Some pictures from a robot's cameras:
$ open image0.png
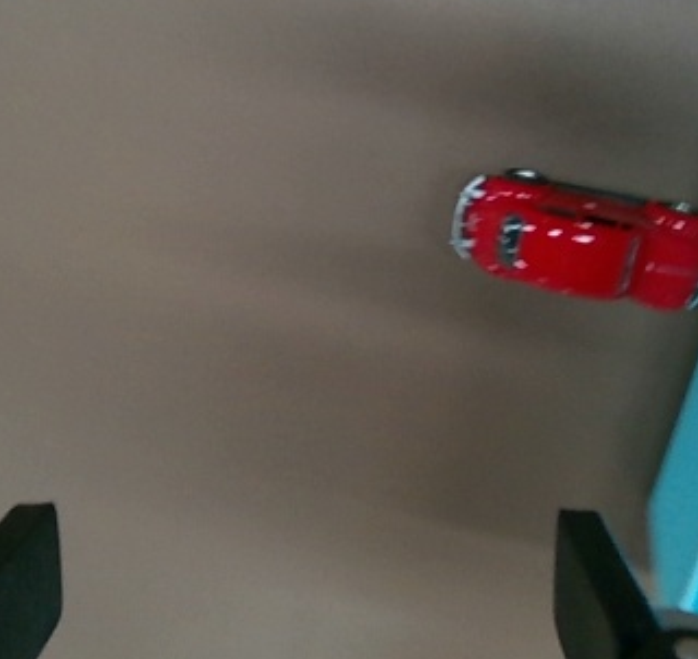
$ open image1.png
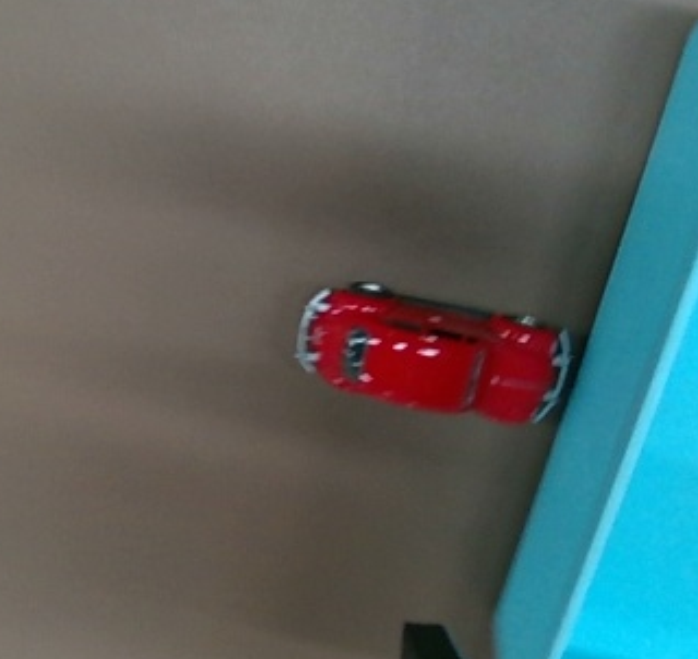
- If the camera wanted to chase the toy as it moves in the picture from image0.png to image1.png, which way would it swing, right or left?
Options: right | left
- left
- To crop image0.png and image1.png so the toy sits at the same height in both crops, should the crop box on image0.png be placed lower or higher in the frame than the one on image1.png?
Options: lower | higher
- higher
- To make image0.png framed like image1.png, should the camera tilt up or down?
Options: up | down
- up
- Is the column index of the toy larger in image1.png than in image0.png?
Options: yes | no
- no
